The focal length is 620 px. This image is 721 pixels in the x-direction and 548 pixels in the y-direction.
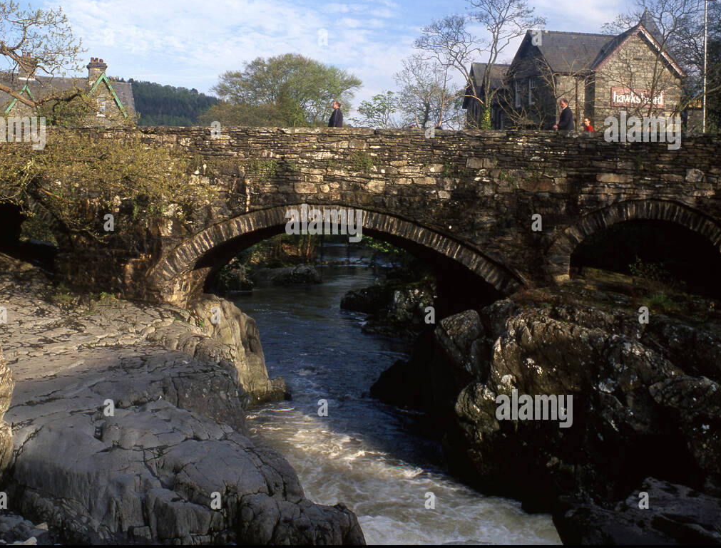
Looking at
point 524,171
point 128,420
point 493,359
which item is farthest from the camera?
point 524,171

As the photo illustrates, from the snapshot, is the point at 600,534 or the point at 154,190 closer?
the point at 600,534

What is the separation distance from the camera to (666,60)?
24.9 meters

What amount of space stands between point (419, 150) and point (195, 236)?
4840 mm

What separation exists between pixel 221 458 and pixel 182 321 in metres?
6.34

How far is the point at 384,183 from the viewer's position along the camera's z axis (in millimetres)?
12427

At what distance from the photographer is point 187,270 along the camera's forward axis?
41.7ft

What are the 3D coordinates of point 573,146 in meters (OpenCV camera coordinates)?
(4.14, -2.49, 12.38)

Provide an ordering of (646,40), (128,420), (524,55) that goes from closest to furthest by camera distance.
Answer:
(128,420) → (646,40) → (524,55)

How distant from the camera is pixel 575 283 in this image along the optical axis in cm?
1272

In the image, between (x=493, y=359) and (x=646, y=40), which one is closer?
(x=493, y=359)

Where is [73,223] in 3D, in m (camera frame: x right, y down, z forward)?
(-5.84, -1.03, 12.38)

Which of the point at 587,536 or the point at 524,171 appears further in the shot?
the point at 524,171

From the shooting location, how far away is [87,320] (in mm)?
11570

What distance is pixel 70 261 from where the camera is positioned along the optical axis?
12784 millimetres

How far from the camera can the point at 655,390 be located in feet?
31.3

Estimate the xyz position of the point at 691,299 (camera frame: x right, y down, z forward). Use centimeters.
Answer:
(624, 48, 1221)

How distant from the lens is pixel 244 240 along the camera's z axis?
1381 cm

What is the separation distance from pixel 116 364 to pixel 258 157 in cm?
507

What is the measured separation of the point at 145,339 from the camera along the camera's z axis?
10907 millimetres

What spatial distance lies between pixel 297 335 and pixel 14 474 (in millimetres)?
14168

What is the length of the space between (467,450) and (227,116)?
40310 mm

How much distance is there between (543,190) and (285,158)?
5129 millimetres
